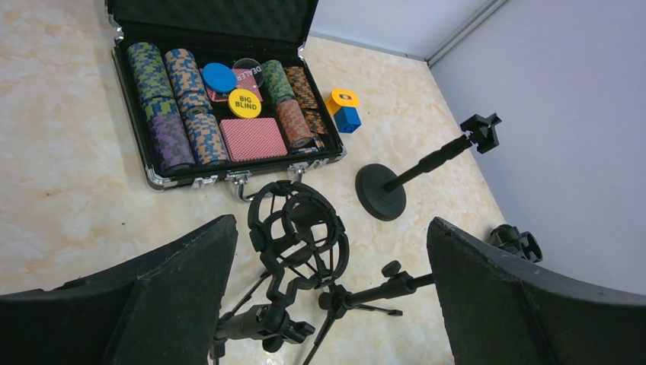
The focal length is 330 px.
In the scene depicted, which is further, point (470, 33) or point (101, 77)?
point (470, 33)

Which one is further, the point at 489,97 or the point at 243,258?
the point at 489,97

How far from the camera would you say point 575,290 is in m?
0.068

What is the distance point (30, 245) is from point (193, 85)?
0.244 metres

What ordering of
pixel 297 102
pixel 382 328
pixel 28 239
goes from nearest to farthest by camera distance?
pixel 28 239 < pixel 382 328 < pixel 297 102

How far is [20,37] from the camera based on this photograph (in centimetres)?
38.1

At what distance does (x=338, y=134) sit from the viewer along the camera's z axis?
0.558 m

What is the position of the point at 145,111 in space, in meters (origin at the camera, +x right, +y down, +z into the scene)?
(-0.218, -0.085, 0.390)

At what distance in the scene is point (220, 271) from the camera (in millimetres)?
129

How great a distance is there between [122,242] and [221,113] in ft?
0.697

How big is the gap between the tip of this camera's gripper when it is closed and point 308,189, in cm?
15.1

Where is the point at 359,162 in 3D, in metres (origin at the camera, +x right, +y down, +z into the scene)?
(0.059, -0.038, 0.613)

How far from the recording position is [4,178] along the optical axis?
0.319 meters

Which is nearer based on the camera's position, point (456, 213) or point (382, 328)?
point (382, 328)

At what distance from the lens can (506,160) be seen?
866mm

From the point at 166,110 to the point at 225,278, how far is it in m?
0.320

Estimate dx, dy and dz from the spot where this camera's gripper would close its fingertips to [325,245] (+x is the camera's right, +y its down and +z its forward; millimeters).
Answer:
(-2, 31, 113)

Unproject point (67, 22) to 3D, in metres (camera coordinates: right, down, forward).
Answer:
(-0.337, -0.207, 0.420)

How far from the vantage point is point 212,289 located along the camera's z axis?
12.2 centimetres

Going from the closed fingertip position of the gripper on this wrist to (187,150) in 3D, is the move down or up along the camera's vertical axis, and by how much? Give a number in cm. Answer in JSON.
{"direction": "up", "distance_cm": 5.6}

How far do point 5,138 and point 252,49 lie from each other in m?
0.333

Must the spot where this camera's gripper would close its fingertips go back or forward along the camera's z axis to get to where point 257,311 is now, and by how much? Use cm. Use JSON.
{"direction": "forward", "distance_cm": 7.0}

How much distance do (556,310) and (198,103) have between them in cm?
43.2

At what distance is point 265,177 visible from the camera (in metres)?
0.484

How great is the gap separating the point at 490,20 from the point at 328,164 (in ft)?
2.153

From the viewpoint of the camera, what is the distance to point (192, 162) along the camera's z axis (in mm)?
384

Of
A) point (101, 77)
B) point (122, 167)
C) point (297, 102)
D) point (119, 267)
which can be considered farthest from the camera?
point (297, 102)
